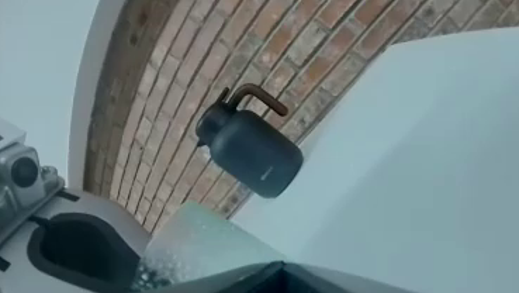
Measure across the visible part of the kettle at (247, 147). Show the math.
Real size: about 17.6 cm
Edge pixels: (227, 174), (281, 103)
Size in the image = sqrt((281 - 227)^2 + (174 - 103)^2) = 89 px
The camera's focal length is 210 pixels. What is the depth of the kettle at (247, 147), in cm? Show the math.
Distance from the camera = focal length * real size / size in the image = 210 * 17.6 / 89 = 41.5 cm
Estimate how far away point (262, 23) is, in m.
0.473
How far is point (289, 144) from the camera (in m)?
0.421
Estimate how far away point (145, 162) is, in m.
0.726
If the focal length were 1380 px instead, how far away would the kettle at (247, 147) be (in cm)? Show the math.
Distance from the camera = focal length * real size / size in the image = 1380 * 17.6 / 89 = 272.9 cm
